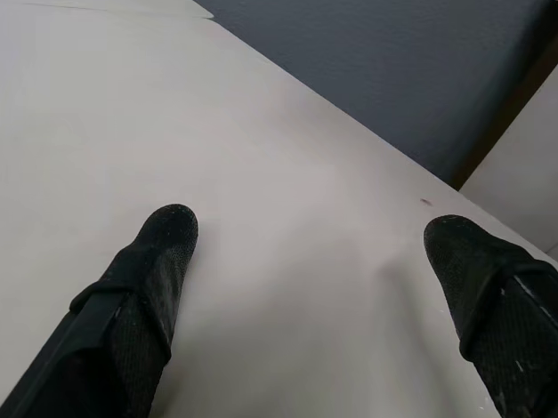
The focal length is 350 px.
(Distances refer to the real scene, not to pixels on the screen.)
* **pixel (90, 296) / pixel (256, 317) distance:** 0.054 m
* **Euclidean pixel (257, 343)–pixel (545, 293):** 0.069 m
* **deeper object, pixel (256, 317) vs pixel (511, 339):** Pixel (256, 317)
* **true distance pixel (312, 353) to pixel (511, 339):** 0.053 m
